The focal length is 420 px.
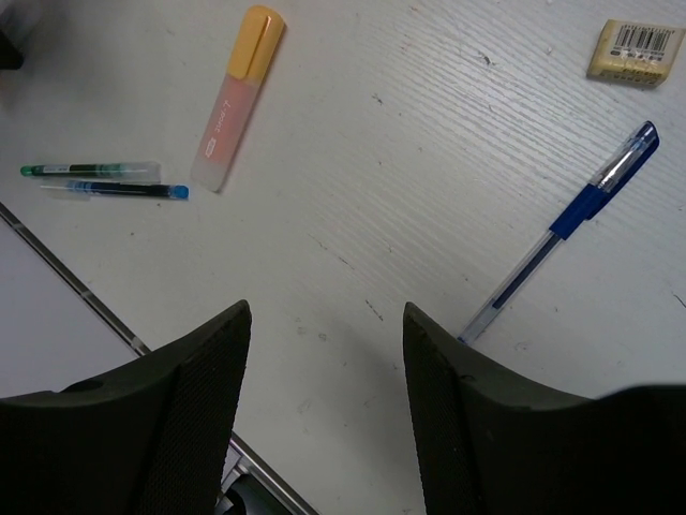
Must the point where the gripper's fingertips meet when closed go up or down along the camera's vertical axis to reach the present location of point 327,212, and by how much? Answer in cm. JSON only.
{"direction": "up", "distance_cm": 4.9}

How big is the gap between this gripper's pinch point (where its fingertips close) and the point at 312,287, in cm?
12.5

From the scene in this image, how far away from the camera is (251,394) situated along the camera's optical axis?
0.986 feet

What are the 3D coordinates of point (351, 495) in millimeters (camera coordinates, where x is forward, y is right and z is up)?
(282, 5, -156)

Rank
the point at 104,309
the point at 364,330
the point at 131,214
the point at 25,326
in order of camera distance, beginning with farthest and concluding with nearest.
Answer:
the point at 25,326 → the point at 104,309 → the point at 131,214 → the point at 364,330

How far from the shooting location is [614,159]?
0.679 ft

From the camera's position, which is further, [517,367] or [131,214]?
[131,214]

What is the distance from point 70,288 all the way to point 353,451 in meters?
0.269

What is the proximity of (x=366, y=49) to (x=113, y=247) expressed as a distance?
24.2cm

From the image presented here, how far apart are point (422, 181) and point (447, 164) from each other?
1.7 cm

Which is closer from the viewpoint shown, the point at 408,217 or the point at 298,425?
the point at 408,217

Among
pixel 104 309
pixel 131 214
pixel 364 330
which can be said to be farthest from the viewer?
pixel 104 309

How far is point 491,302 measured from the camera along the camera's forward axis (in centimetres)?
23.5

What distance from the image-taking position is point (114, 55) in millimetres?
309

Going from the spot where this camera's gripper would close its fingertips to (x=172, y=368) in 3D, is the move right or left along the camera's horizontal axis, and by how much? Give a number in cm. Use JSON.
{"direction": "left", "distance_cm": 2.9}

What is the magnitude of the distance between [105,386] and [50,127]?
0.356 metres

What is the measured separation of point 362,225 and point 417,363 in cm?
15.0

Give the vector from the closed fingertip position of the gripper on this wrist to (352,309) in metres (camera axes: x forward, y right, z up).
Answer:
(0.117, 0.012, -0.012)

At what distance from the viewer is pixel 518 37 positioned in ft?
0.711

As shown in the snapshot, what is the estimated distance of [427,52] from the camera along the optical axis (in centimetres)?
23.3

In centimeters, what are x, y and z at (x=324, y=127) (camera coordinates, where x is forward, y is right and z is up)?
(25.9, -1.2, 8.5)

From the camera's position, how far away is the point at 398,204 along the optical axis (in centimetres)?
24.8

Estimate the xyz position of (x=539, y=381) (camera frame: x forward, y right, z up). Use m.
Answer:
(0.232, 0.109, -0.065)

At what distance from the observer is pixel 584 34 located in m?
0.206

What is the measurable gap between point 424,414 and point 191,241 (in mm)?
243

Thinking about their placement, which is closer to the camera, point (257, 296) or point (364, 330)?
point (364, 330)

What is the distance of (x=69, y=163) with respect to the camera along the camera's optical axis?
0.337 meters
